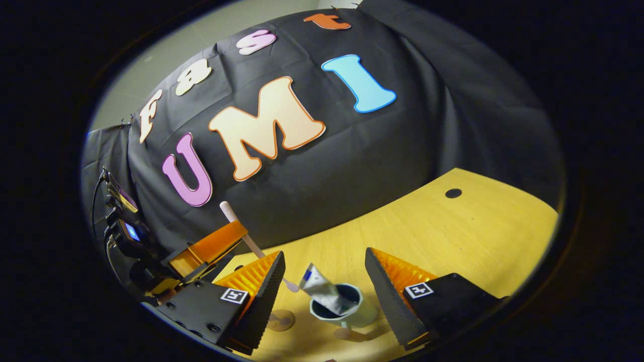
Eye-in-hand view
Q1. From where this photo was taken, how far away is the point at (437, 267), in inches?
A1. About 7.9 in.

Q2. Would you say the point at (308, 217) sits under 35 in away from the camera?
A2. Yes.

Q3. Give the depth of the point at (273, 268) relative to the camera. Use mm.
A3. About 109 mm.

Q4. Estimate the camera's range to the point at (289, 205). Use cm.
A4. About 55.5 cm.

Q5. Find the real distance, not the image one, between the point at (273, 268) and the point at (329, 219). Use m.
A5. About 0.474 m.

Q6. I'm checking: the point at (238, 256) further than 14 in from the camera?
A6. Yes.

